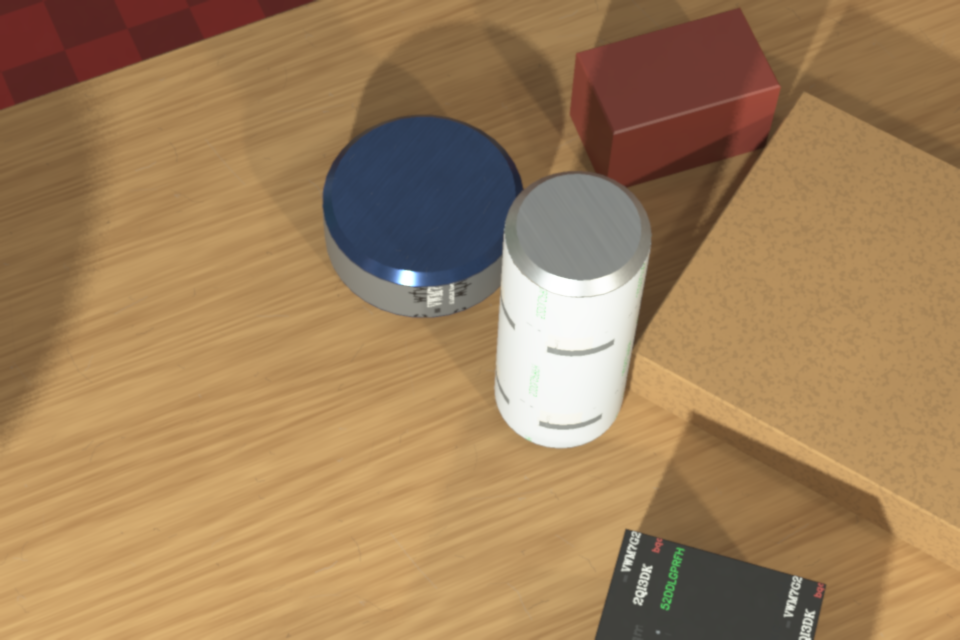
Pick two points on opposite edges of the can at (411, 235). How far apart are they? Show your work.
True span: about 8.8 cm
Edge pixels: (393, 313), (440, 116)
Apparent span = sqrt((440 - 393)^2 + (313 - 116)^2) = 203 px
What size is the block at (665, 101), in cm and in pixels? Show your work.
True span: about 9.0 cm
Edge pixels: (575, 127), (771, 71)
Apparent span = sqrt((771 - 575)^2 + (127 - 71)^2) = 204 px
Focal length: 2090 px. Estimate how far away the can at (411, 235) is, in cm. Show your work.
Depth = focal length * true span / apparent span = 2090 * 8.8 / 203 = 90.6 cm
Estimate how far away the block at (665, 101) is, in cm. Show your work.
Depth = focal length * true span / apparent span = 2090 * 9.0 / 204 = 92.2 cm
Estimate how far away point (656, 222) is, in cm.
90.9
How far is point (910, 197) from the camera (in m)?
0.880
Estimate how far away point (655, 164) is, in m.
0.908
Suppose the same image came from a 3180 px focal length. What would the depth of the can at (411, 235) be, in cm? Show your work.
Depth = focal length * true span / apparent span = 3180 * 8.8 / 203 = 137.9 cm
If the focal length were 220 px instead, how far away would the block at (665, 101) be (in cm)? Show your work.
Depth = focal length * true span / apparent span = 220 * 9.0 / 204 = 9.7 cm
